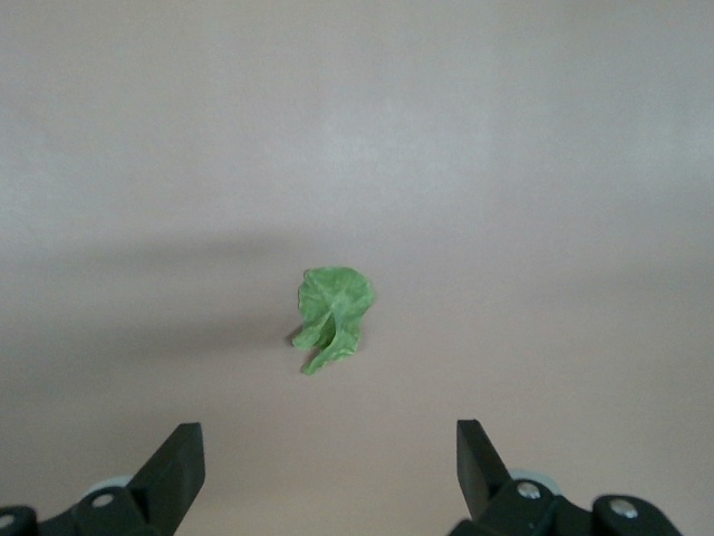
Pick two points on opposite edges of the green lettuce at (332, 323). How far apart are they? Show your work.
True size ≈ 11.6 cm
Opposite edges: (327, 363), (340, 267)
Size in pixels = √((340 − 327)² + (363 − 267)²) = 97 px
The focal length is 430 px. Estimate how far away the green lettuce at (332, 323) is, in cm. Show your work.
Depth = focal length × true size / size in pixels = 430 × 11.6 / 97 = 51.4 cm
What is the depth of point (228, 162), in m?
0.471
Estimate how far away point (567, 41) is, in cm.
49.2
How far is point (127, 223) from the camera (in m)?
0.469
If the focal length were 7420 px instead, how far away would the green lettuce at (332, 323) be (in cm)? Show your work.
Depth = focal length × true size / size in pixels = 7420 × 11.6 / 97 = 887.3 cm
